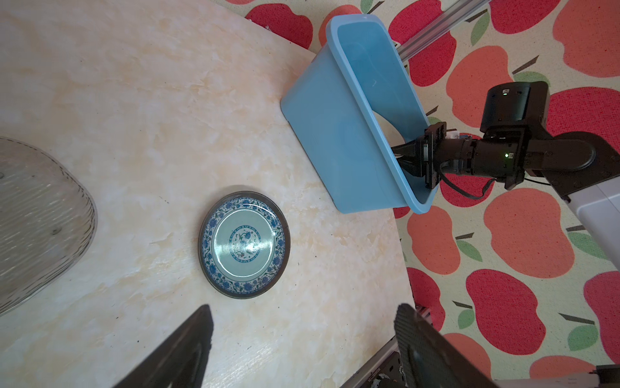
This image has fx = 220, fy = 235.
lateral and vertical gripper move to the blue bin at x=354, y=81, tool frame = 0.076 m right, 0.078 m up
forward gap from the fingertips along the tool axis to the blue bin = 0.291 m
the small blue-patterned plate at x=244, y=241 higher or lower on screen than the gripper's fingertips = higher
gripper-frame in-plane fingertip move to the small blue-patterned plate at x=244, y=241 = 0.095 m left, 0.136 m down
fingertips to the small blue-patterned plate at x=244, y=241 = 0.272 m
